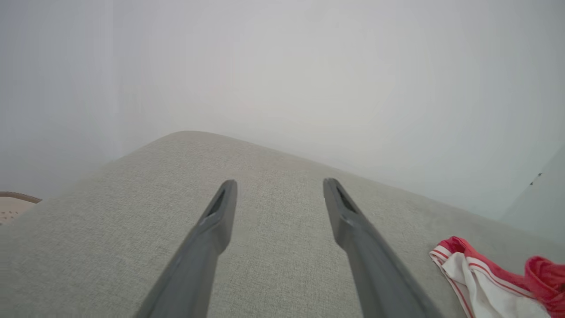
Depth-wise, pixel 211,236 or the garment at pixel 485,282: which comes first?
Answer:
pixel 211,236
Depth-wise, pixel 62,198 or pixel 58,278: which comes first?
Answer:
pixel 58,278
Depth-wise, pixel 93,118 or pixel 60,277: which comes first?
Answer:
pixel 60,277
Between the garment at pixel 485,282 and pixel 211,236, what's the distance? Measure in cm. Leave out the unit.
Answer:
36
